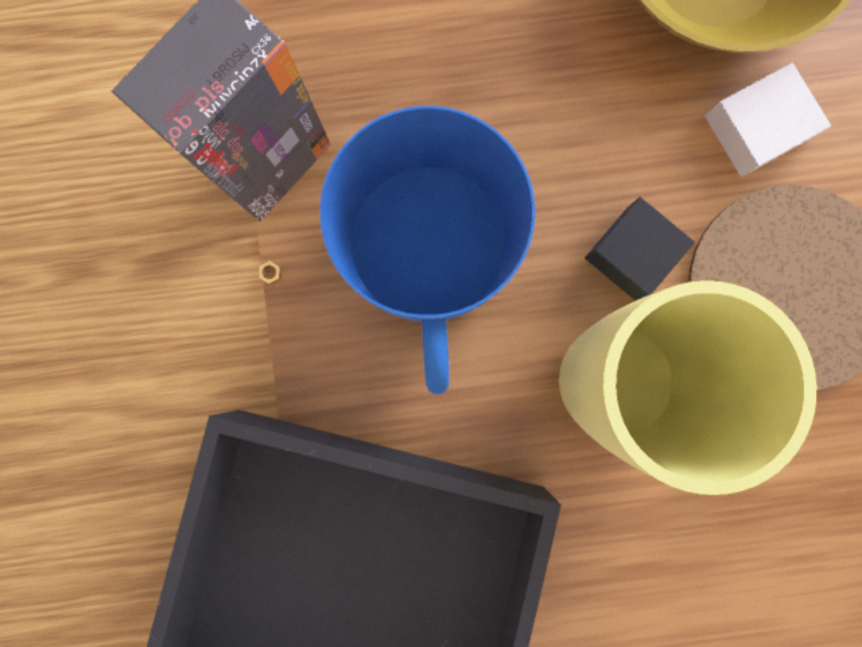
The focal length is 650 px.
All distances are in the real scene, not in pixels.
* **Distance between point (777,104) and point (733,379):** 142 millimeters
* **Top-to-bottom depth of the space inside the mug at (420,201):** 64 millimeters
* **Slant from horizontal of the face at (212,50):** 0 degrees
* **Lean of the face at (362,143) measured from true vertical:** 2 degrees
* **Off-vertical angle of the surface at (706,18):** 88 degrees
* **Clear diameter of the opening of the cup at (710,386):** 60 millimeters
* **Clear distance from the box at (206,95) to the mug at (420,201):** 28 millimeters
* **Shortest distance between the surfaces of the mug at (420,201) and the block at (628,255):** 37 millimeters
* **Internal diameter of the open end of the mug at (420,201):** 81 millimeters
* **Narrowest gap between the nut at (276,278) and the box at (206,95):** 21 millimeters
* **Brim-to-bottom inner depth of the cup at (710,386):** 101 millimeters
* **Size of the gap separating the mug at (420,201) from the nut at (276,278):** 35 millimeters
